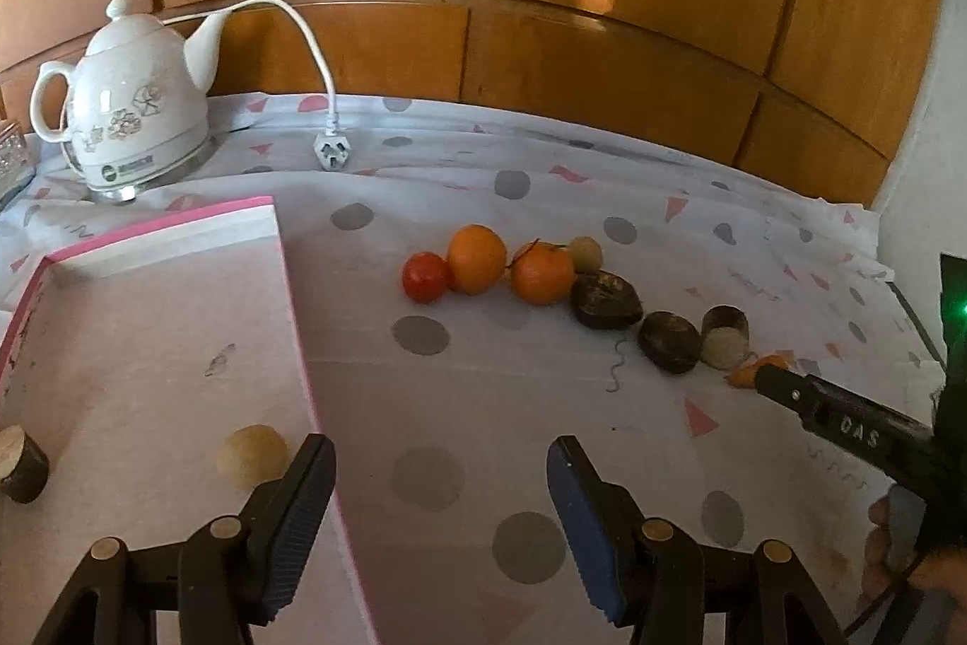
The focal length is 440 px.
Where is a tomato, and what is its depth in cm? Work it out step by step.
Pixel: (425, 276)
Edge pixels: (425, 252), (425, 303)
Apparent size = 303 − 252 = 51 px
True size ≈ 2.8 cm
Depth = focal length × true size ÷ apparent size = 440 × 2.8 ÷ 51 = 24.2 cm
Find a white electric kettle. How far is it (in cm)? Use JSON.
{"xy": [138, 87], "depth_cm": 25.9}
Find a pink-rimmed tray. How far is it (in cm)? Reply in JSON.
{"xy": [150, 339], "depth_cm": 20.1}
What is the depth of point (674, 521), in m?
0.16
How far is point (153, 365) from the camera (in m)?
0.19
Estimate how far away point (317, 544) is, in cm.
14.4
